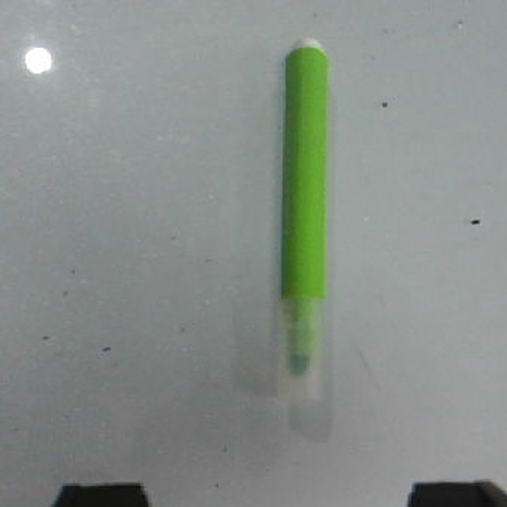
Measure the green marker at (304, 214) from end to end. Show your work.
Real span ≈ 13.5 cm
Endpoints: (302, 395), (306, 39)
Apparent span = √((306 - 302)² + (395 - 39)²) = 356 px
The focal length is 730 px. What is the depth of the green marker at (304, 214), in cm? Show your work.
Depth = focal length × real span / apparent span = 730 × 13.5 / 356 = 27.7 cm
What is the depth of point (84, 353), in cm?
26.2
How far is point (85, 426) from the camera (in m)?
0.258
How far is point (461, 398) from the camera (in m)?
0.263
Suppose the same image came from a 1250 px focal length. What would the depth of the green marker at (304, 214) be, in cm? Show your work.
Depth = focal length × real span / apparent span = 1250 × 13.5 / 356 = 47.4 cm
